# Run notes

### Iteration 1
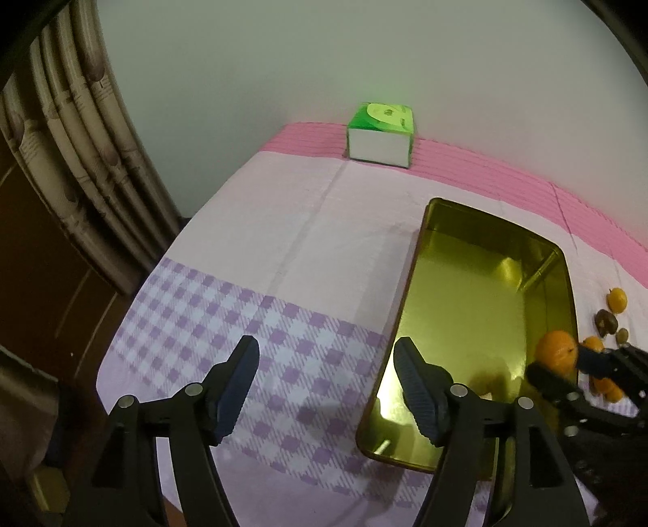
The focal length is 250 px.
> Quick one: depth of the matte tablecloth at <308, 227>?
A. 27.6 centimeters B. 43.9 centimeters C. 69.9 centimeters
A

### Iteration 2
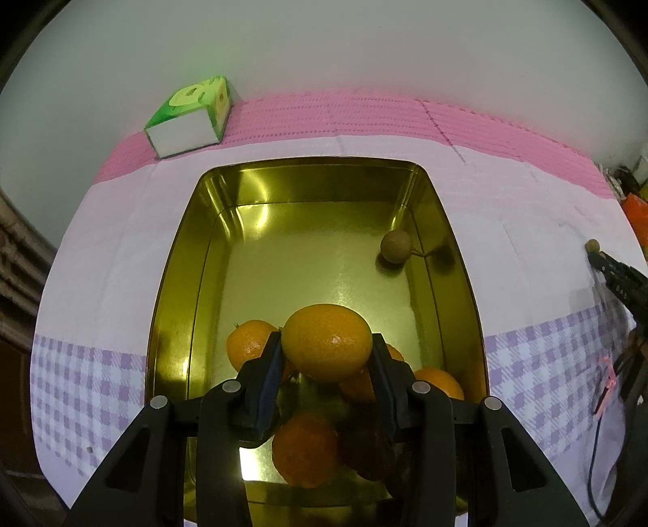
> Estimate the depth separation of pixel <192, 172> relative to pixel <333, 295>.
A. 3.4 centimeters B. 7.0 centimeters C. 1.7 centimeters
B
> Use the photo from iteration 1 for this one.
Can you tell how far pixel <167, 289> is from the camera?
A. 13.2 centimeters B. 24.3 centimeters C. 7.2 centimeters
B
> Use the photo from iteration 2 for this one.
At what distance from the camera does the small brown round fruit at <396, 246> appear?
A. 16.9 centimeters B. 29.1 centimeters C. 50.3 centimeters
A
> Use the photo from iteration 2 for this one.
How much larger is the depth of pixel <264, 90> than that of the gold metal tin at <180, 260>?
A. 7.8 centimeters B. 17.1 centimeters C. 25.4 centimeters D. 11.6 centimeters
B
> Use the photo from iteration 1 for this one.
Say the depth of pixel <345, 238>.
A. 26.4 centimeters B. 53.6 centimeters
A
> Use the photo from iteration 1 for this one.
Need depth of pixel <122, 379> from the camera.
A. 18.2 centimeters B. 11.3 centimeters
A
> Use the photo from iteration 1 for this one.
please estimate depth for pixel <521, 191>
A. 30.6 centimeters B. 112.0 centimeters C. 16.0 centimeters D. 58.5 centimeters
A
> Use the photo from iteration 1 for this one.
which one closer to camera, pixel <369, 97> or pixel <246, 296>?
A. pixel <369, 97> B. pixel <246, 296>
B
